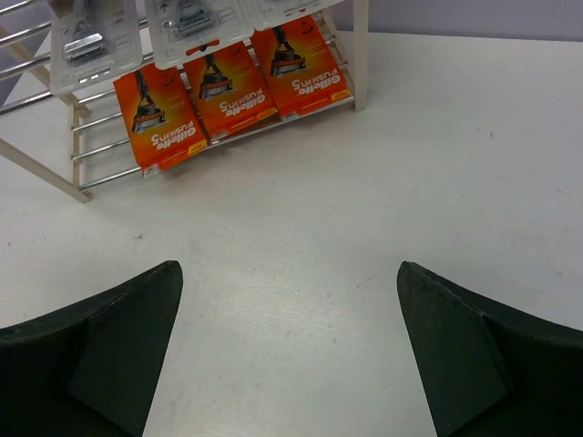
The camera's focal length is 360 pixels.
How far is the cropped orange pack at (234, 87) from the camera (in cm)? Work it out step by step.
True size ~ 10.0 cm
Endpoints: (196, 103), (262, 76)
Size in the image = sqrt((262 - 196)**2 + (103 - 76)**2) = 71 px
Depth = focal length * true size / size in the image = 360 * 10.0 / 71 = 50.7 cm
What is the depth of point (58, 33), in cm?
39.6
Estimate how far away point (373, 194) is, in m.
0.47
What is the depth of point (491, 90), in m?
0.49
